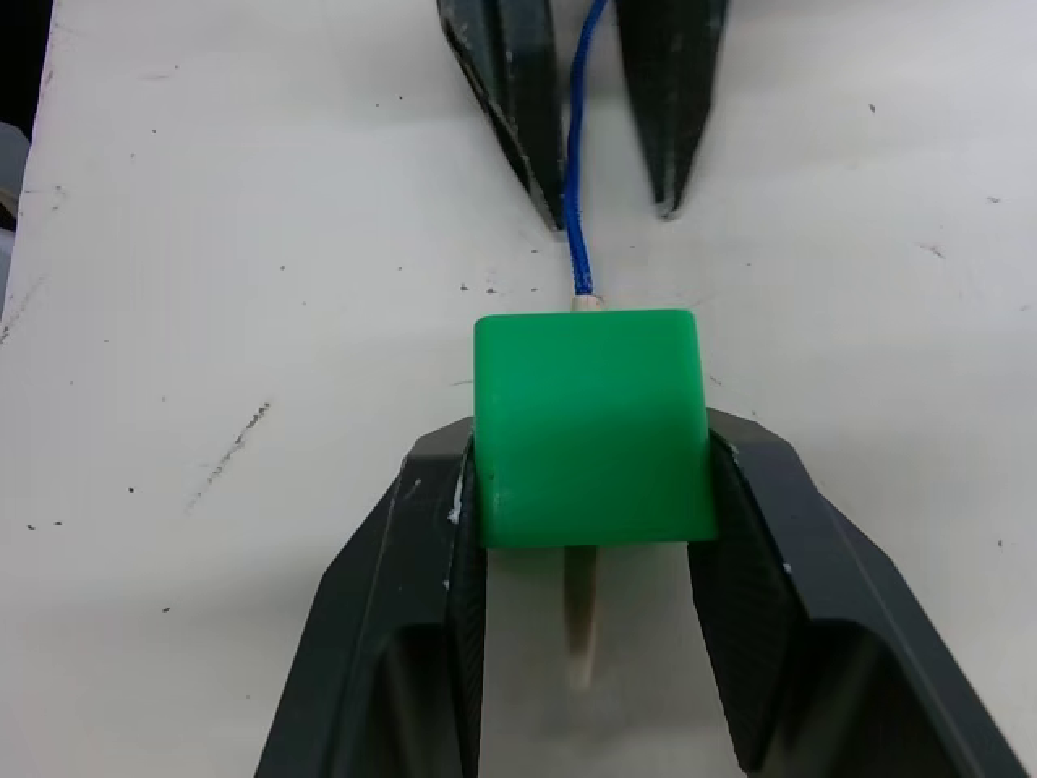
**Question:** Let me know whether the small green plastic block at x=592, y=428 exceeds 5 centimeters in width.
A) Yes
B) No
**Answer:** B

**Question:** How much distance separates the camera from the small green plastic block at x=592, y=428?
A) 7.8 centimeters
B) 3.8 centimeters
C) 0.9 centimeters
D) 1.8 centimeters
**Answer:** A

